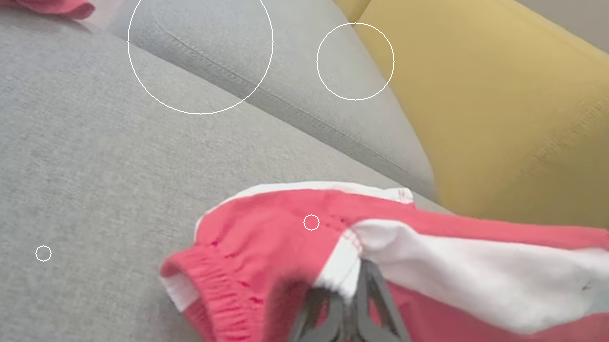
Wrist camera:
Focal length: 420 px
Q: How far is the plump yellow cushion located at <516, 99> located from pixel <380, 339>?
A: 78.8 cm.
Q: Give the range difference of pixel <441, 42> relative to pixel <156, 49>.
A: 48.8 cm.
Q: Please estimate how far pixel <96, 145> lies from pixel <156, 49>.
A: 34.9 cm.
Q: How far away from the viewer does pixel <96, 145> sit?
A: 24.9 cm.
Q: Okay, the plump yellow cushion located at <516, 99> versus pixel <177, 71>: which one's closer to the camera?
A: Pixel <177, 71>.
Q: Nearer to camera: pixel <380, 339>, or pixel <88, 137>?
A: Pixel <380, 339>.
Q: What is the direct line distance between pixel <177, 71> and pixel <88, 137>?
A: 17.4 cm.
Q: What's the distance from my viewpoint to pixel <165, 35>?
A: 56.9 cm.
